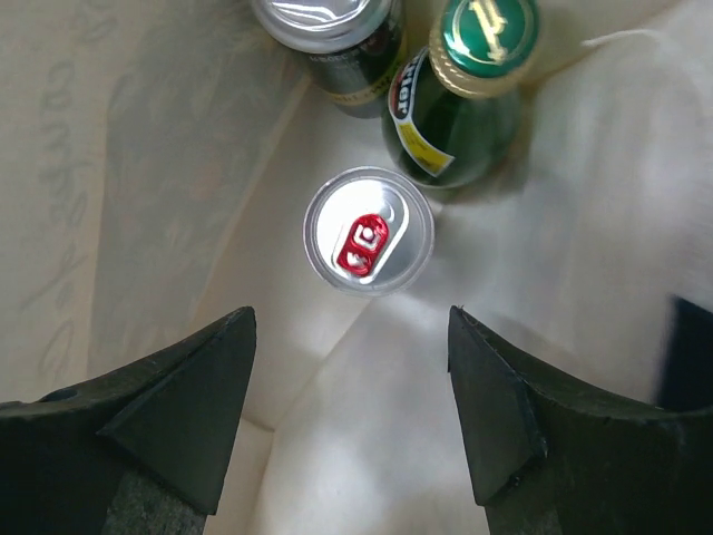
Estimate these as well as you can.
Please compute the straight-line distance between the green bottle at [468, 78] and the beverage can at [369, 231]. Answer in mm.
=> 72 mm
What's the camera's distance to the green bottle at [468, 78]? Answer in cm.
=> 11.5 cm
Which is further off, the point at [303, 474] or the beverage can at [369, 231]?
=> the point at [303, 474]
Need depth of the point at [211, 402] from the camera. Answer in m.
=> 0.108 m
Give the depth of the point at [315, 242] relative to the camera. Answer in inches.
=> 6.9 in
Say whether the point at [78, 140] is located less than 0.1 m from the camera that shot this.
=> no
